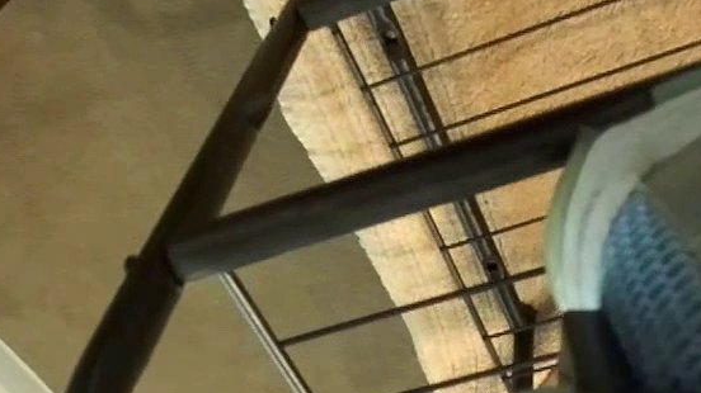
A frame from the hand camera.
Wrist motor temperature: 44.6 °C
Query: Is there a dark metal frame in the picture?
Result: Yes, there is.
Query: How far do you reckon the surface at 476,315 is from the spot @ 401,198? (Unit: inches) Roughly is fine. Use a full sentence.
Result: The estimated distance from the spot @ 401,198 to the surface at 476,315 is 15 in.
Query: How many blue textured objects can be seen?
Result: There is one blue textured object.
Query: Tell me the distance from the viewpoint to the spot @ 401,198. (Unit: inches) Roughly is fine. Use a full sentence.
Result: The range from the camera to the spot @ 401,198 is 9 in.
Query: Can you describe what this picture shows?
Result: A tilted close-up shows a dark metal frame with thin wire bars, a pale fuzzy mat or rug beyond it on a brownish surface, and a blue textured object with a whitish edge at the right.
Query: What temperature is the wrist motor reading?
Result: The wrist motor is reading 44.6 °C.
